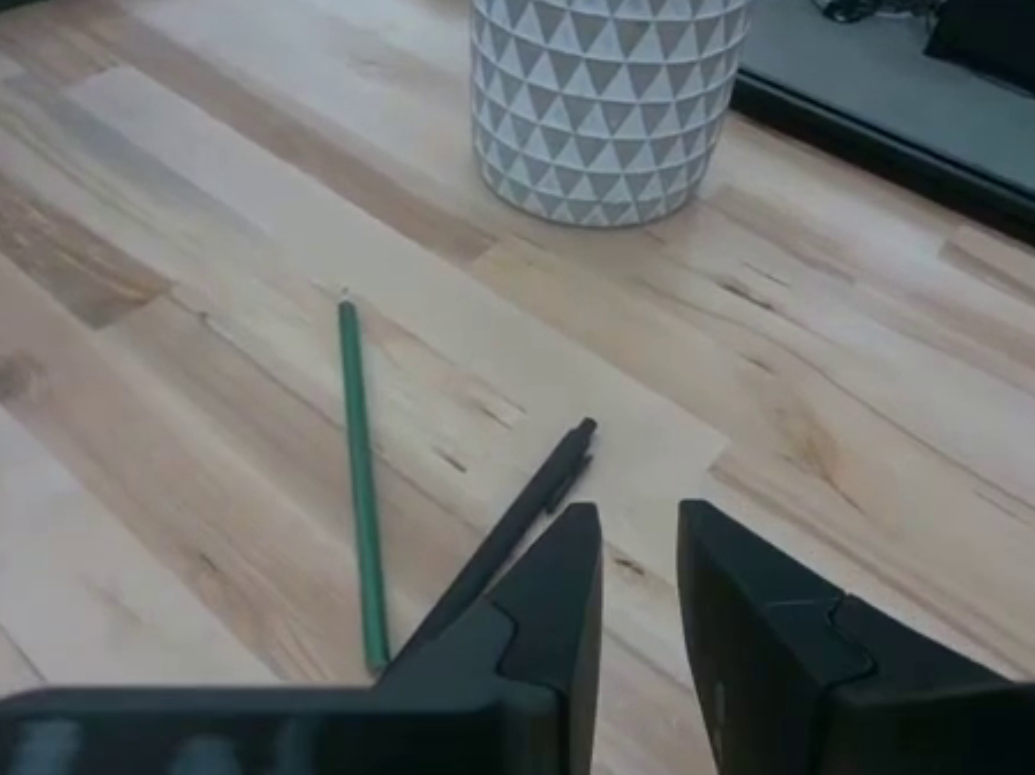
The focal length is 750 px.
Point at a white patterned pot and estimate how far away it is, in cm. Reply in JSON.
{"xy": [602, 51], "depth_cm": 31.0}
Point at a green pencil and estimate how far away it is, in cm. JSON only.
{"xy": [358, 420], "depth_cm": 29.3}
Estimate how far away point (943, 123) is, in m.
2.25
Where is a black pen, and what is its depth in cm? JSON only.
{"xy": [568, 462], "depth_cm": 28.4}
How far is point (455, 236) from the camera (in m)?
0.37
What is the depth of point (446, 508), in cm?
27.4
